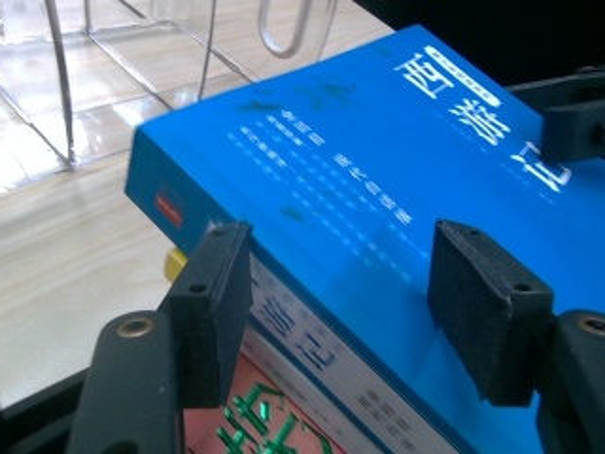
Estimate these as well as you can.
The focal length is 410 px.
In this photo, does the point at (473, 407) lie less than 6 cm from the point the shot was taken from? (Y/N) N
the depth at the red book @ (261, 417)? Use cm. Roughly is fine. 12 cm
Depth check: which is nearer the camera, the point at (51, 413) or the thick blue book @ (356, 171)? the point at (51, 413)
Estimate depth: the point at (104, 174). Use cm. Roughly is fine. 22 cm
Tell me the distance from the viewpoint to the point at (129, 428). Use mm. 46 mm
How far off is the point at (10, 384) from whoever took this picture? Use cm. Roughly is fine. 15 cm
